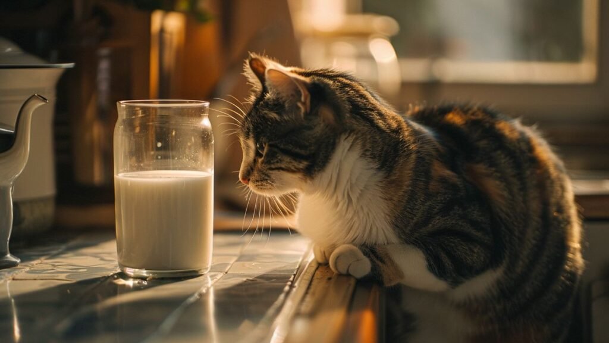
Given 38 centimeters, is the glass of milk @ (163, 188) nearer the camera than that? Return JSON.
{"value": false}
